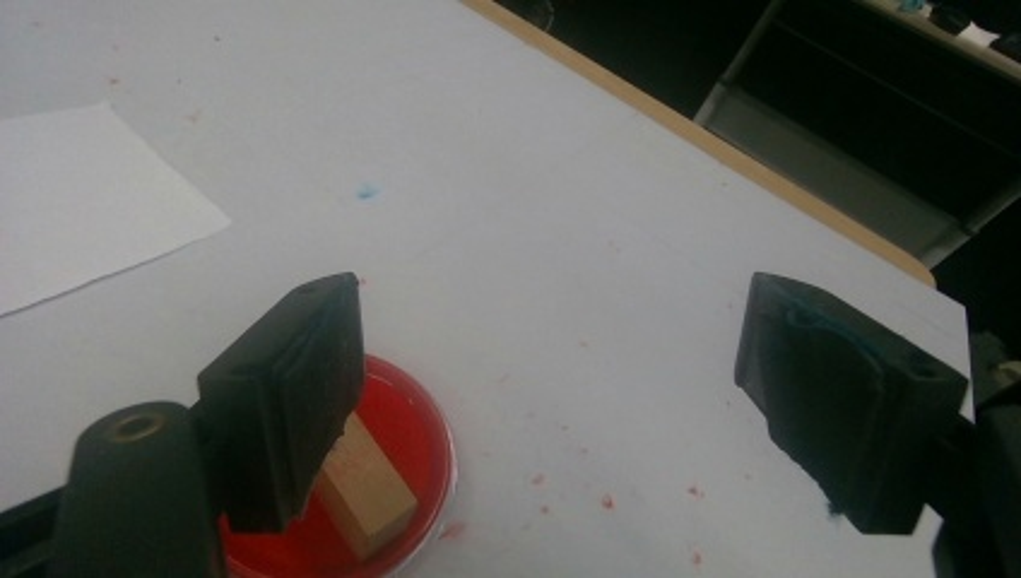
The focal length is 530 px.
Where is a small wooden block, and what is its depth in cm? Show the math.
Location: (367, 490)
Edge pixels: (328, 508), (390, 463)
Span in pixels = sqrt((390 - 328)**2 + (508 - 463)**2) = 77 px
Actual span ~ 2.1 cm
Depth = focal length * actual span / span in pixels = 530 * 2.1 / 77 = 14.5 cm
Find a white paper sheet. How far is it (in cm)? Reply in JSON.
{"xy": [85, 205], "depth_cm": 20.7}
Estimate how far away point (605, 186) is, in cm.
34.1
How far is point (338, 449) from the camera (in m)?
0.136
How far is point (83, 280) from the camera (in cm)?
18.5
